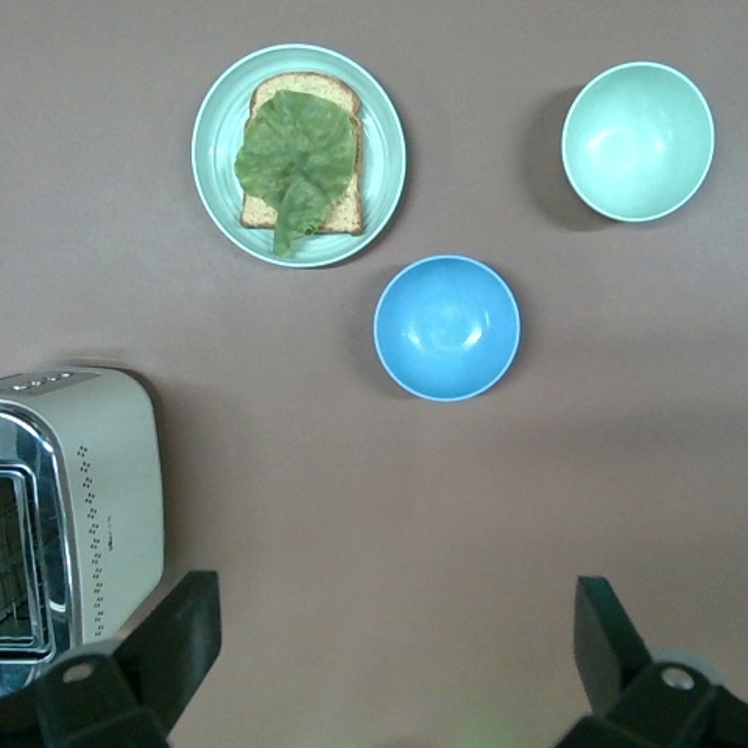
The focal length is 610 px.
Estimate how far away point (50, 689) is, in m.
0.100
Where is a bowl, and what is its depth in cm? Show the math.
Pixel: (638, 128)
Endpoints: (638, 63), (638, 220)
Size in pixels = 220 - 63 = 157 px
Real size ≈ 13.4 cm
Depth = focal length · real size / size in pixels = 610 · 13.4 / 157 = 52.1 cm
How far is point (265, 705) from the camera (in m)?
0.685
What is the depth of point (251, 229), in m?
0.580
